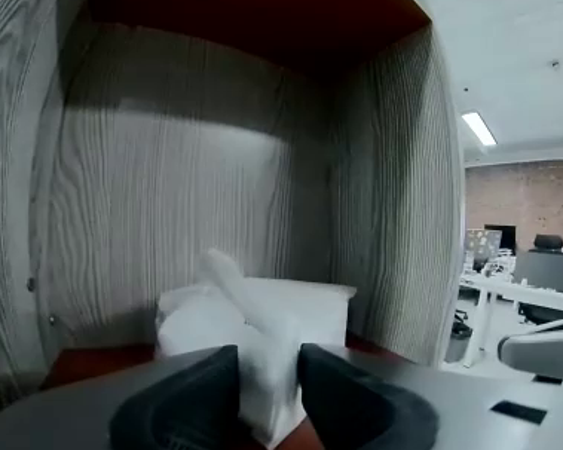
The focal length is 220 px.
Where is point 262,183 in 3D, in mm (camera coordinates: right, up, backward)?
(-17, 36, -192)

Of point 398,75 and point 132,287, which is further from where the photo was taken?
point 398,75

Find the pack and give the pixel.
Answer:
[275, 312]

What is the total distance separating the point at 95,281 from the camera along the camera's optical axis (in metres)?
0.125

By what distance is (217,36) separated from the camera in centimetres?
15.9

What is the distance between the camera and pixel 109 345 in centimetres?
12.8

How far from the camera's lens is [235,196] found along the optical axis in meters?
0.180

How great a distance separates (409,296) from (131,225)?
21.0cm

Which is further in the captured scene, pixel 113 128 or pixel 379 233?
pixel 379 233

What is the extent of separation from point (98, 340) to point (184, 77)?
0.707 feet

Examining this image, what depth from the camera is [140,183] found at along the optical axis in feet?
0.465

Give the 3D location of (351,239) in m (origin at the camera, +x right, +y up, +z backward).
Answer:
(0.065, -0.013, -0.203)

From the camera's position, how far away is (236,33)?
15.8cm

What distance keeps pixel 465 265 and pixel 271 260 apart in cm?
216.1

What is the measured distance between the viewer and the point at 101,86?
0.401 ft

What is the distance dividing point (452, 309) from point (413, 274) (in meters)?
0.038

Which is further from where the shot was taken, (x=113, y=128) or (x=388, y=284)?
(x=388, y=284)

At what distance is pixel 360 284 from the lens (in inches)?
7.52
